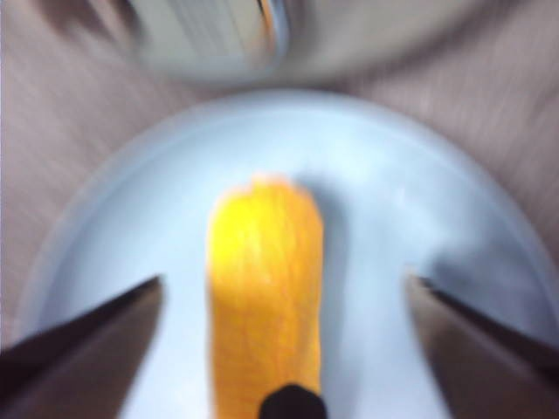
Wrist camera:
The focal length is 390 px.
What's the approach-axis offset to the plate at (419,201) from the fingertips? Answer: 2.7 cm
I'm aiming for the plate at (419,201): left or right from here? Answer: Right
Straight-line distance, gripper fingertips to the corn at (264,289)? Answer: 1.5 cm
